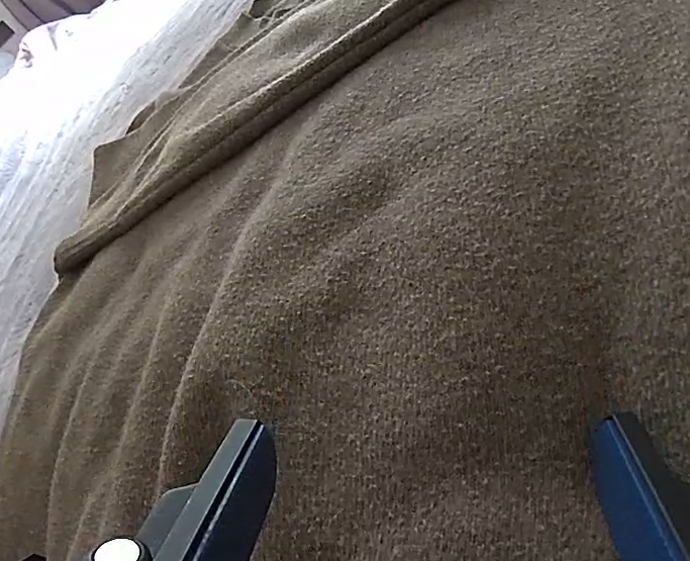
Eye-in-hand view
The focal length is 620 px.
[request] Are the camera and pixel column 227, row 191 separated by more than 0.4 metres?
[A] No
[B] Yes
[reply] A
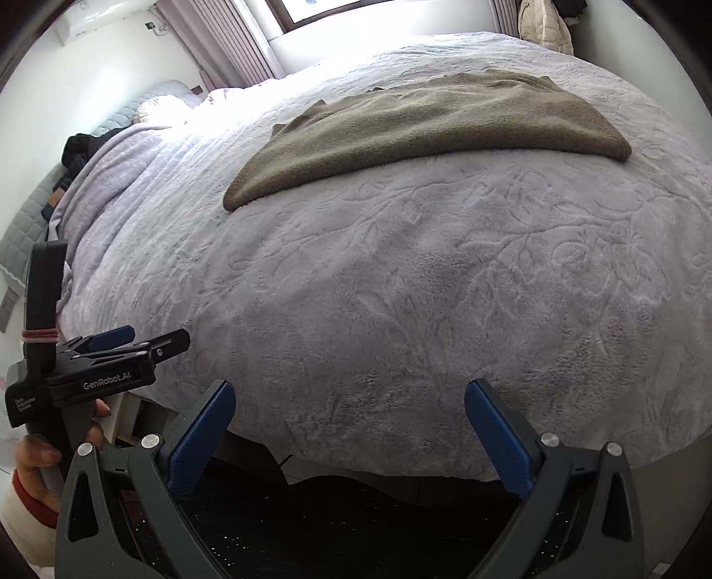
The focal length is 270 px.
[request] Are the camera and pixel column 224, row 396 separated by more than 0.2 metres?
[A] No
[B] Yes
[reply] A
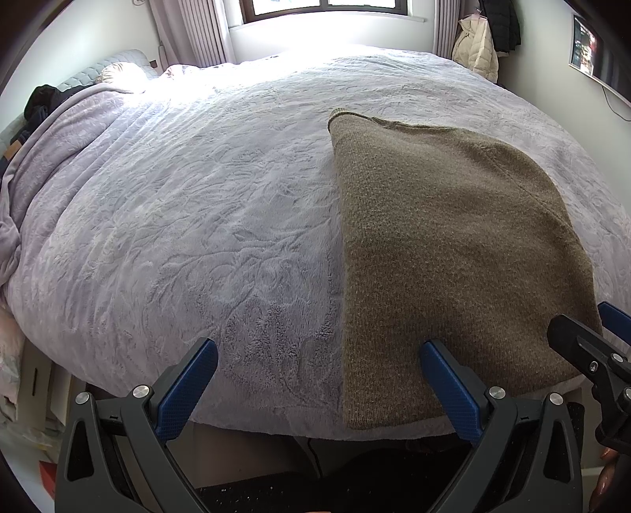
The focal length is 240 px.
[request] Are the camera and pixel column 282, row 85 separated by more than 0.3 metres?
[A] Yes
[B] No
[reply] A
